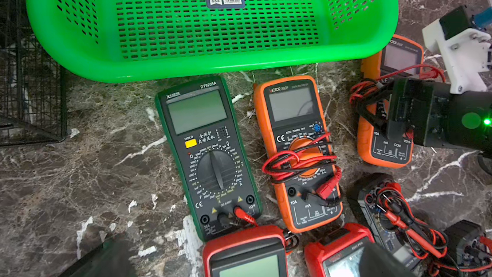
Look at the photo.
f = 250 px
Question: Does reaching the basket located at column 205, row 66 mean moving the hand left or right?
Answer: Left, that's it.

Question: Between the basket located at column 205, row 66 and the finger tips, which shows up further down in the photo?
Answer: In the photo, the finger tips appear further down.

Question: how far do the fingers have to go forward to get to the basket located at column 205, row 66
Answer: Around 157 millimetres forward.

